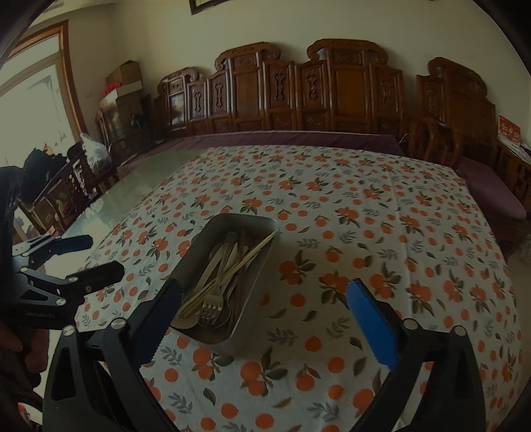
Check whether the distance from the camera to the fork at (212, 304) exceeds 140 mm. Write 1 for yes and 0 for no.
1
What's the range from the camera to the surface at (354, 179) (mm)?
476 mm.
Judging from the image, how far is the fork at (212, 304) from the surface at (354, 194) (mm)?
369 mm.
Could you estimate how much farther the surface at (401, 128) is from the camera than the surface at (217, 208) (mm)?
472 mm.
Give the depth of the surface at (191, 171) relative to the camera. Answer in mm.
653 mm.
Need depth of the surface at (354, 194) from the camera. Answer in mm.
429 mm.
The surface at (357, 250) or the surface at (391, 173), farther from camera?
The surface at (391, 173).
